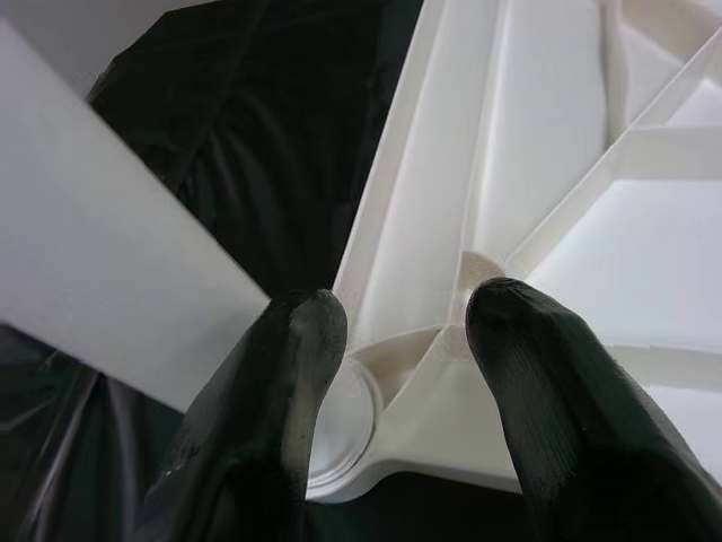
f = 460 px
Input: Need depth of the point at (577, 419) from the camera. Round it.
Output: ~0.06 metres
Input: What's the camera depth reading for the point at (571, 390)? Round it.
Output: ~0.06 metres
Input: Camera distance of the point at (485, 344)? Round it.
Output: ~0.09 metres
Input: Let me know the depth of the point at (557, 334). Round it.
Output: ~0.07 metres
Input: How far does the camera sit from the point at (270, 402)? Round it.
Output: ~0.06 metres
